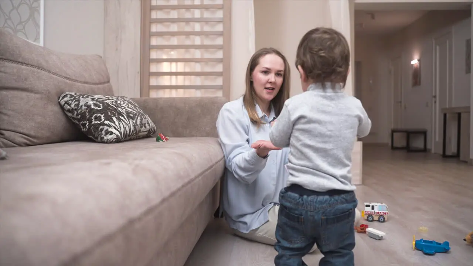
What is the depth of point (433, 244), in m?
1.62
